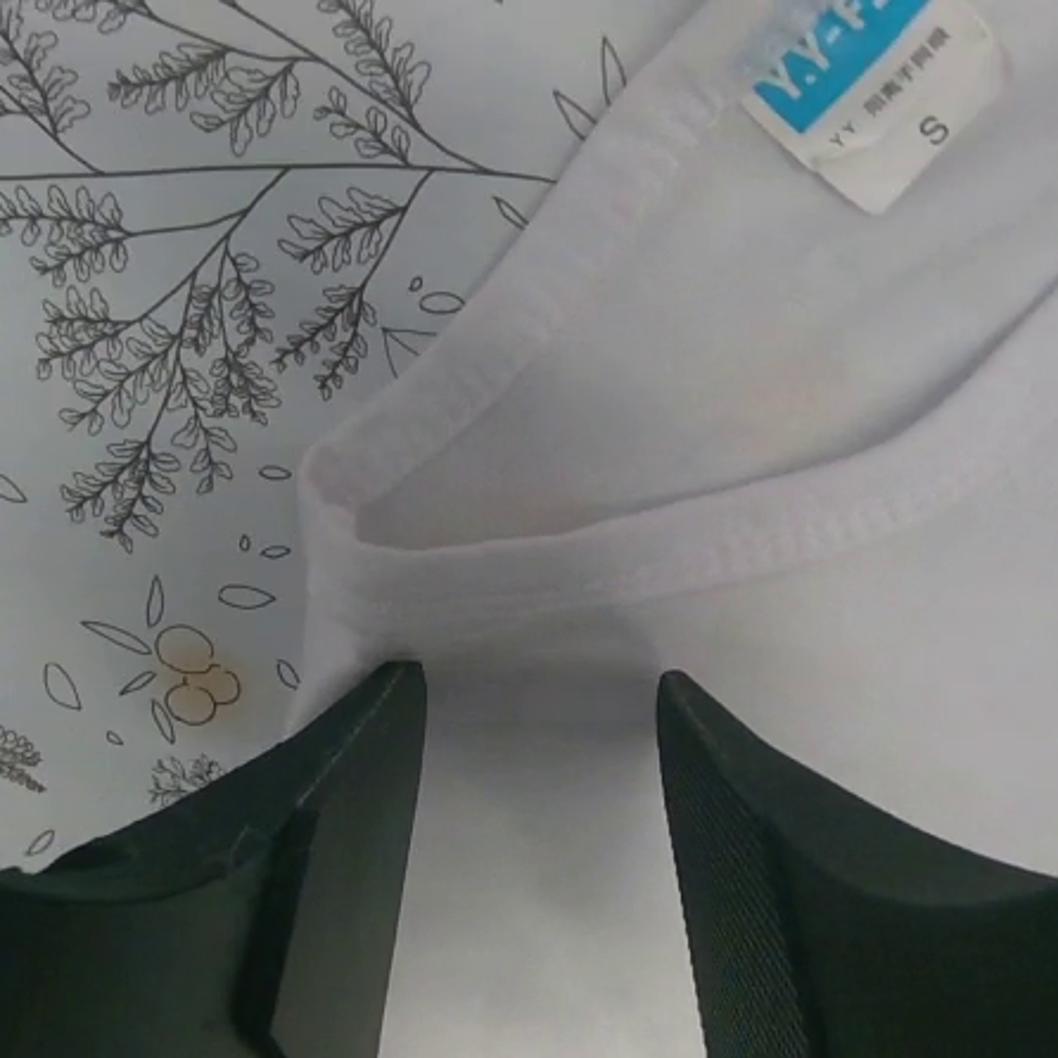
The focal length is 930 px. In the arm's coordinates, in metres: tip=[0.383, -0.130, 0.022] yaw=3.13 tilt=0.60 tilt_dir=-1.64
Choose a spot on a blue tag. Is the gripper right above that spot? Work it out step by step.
Blue tag: at (793, 100)
Where the gripper would land: (531, 679)
Error right in the picture ≈ 0.035 m
Error up in the picture ≈ 0.087 m
Picture right, in the arm's axes = (cos(yaw), sin(yaw)) = (cos(3.13), sin(3.13)) = (-1.000, 0.012)
Picture up, in the arm's axes = (-sin(yaw), cos(yaw)) = (-0.012, -1.000)
Move = error right × picture right + error up × picture up = 0.035 × (-1.000, 0.012) + 0.087 × (-0.012, -1.000) = (-0.036, -0.087) m
Target = tip + move = (0.383, -0.130) + (-0.036, -0.087) = (0.347, -0.217) m
Distance to move = √((-0.036)² + (-0.087)²) = 0.094 m
Lined up (within 0.02 m)? 0.094 ≥ 0.02, so no
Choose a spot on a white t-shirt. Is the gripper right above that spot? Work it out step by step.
White t-shirt: at (947, 475)
Where the gripper would land: (531, 679)
Error right in the picture ≈ 0.064 m
Error up in the picture ≈ 0.035 m
Picture right, in the arm's axes = (cos(yaw), sin(yaw)) = (cos(3.13), sin(3.13)) = (-1.000, 0.012)
Picture up, in the arm's axes = (-sin(yaw), cos(yaw)) = (-0.012, -1.000)
Move = error right × picture right + error up × picture up = 0.064 × (-1.000, 0.012) + 0.035 × (-0.012, -1.000) = (-0.064, -0.034) m
Target = tip + move = (0.383, -0.130) + (-0.064, -0.034) = (0.319, -0.164) m
Distance to move = √((-0.064)² + (-0.034)²) = 0.072 m
Lined up (within 0.02 m)? 0.072 ≥ 0.02, so no
